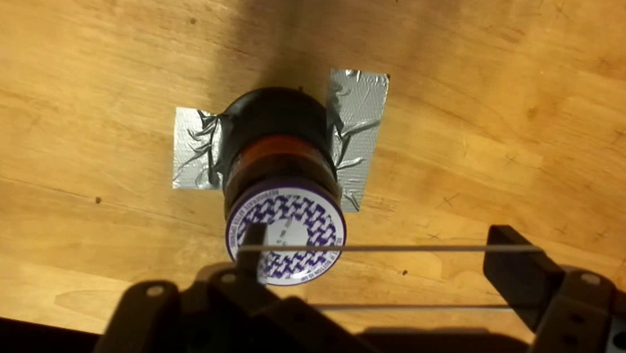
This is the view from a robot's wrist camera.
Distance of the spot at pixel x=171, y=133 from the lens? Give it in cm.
Looks like 32.6 cm.
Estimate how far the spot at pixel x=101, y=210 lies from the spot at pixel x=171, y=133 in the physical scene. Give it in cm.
The distance is about 9.3 cm.
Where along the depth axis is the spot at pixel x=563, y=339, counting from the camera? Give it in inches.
It's about 3.3 in away.
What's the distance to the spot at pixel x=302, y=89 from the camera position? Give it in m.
0.326 m or so.
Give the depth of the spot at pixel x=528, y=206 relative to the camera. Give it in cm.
Roughly 39.9 cm from the viewpoint.
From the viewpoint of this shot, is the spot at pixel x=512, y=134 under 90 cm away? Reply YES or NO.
YES.
